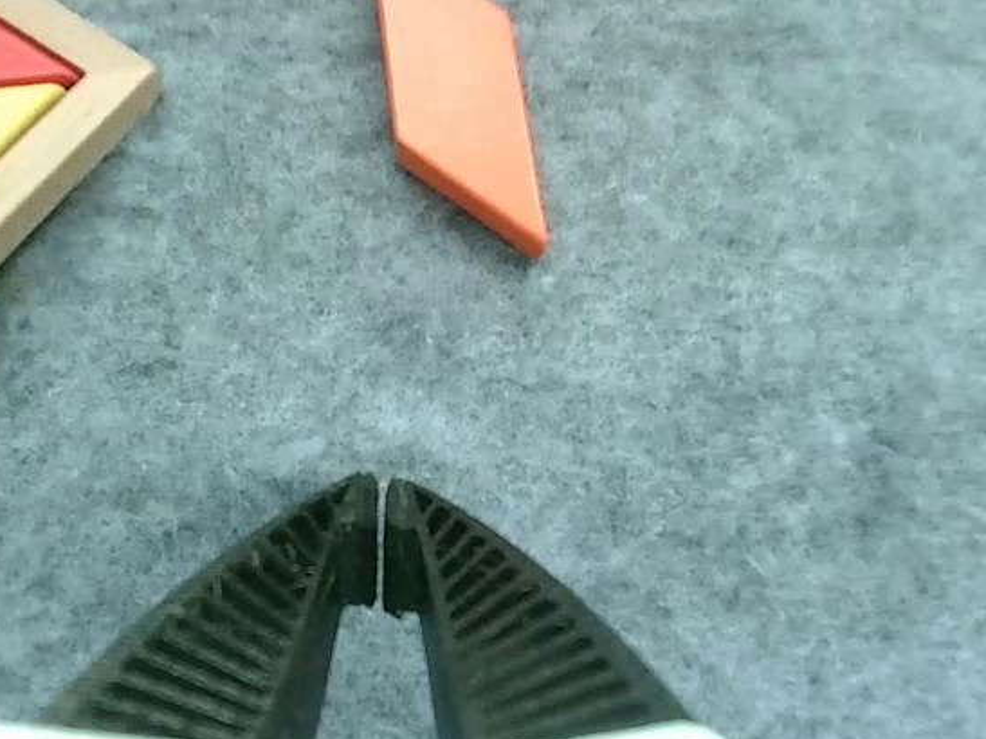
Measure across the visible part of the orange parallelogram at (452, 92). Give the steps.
True span: about 2.6 cm
Endpoints: (388, 104), (521, 80)
Span in the image = sqrt((521 - 388)^2 + (104 - 80)^2) = 135 px
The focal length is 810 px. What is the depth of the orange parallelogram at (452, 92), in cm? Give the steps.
Depth = focal length * true span / span in the image = 810 * 2.6 / 135 = 15.6 cm
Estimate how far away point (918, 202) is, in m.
0.155
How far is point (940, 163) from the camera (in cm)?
15.7
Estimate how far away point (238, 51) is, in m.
0.168
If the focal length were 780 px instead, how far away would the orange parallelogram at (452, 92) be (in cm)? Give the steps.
Depth = focal length * true span / span in the image = 780 * 2.6 / 135 = 15.0 cm
